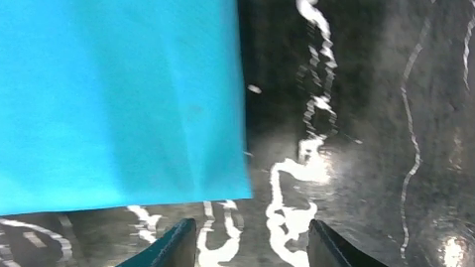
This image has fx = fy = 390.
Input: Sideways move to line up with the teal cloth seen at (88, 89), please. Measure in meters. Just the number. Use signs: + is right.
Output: -0.059
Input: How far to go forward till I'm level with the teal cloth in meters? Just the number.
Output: 0.035
